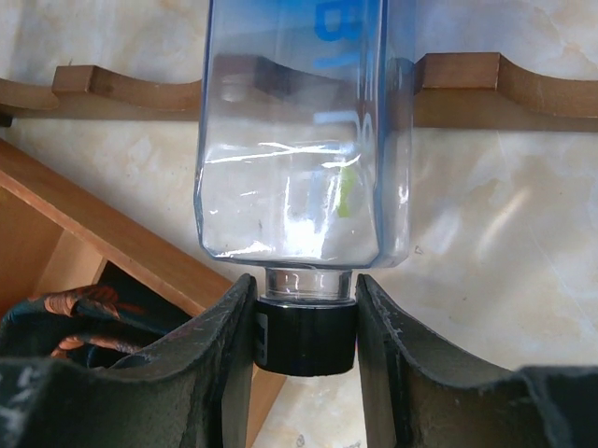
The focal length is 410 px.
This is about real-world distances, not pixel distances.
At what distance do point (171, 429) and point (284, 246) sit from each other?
66 mm

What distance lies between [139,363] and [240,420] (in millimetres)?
37

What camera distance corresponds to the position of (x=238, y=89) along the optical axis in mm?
121

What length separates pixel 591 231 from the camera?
0.522 ft

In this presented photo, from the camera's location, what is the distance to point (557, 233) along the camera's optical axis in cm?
16.4

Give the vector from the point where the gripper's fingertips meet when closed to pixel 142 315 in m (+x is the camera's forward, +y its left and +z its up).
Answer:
(0.005, 0.063, -0.013)

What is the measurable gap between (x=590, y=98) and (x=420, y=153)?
70mm

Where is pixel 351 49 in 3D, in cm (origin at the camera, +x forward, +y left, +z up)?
(11.4, -1.5, 5.0)

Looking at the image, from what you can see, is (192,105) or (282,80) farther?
(192,105)

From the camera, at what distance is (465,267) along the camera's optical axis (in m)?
0.18

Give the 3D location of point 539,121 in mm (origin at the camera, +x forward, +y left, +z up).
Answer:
(166, -102, 44)

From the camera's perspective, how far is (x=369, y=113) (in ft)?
0.37

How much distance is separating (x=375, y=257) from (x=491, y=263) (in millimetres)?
87

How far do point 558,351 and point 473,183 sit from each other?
79 mm

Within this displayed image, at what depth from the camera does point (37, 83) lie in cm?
28.4

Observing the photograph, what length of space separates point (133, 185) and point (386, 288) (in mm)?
161

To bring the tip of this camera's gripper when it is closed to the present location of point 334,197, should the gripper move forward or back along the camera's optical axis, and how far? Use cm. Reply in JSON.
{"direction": "back", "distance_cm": 3.5}

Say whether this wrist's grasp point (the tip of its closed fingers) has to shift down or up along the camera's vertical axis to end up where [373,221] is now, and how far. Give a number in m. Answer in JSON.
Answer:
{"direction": "up", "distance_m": 0.022}

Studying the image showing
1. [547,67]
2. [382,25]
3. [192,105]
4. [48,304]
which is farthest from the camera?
[192,105]

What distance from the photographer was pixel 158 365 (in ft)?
0.23

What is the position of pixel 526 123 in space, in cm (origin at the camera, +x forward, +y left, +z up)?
(16.8, -9.8, 4.3)

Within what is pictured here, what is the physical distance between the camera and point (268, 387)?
0.19m

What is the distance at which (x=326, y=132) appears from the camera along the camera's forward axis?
11.5cm

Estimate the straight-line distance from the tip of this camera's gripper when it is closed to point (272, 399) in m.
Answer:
0.08

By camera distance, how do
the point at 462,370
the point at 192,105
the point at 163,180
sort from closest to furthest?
the point at 462,370 < the point at 192,105 < the point at 163,180

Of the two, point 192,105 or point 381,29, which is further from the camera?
point 192,105

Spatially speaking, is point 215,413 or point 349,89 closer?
point 215,413
